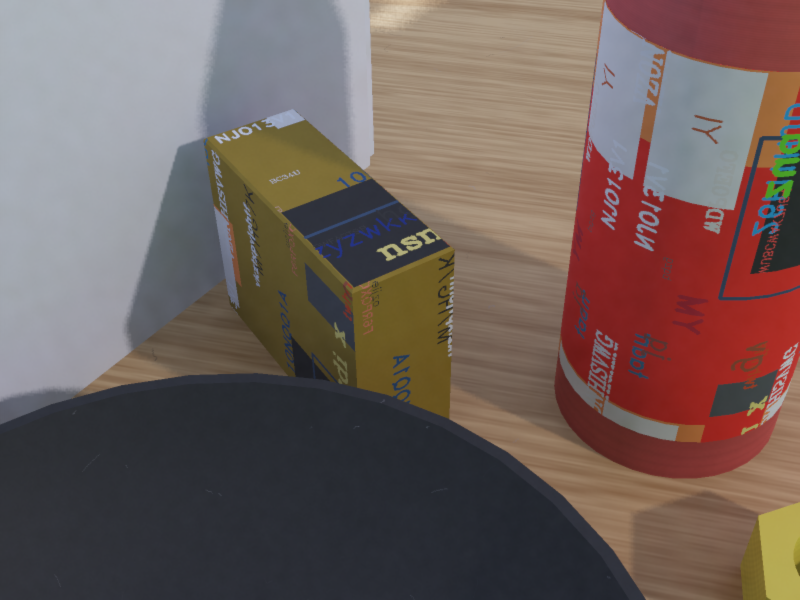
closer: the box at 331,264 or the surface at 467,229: The box at 331,264
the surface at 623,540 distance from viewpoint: 26 cm
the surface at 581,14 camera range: 49 cm
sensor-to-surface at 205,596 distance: 24 cm
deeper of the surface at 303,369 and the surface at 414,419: The surface at 303,369
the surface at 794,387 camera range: 30 cm
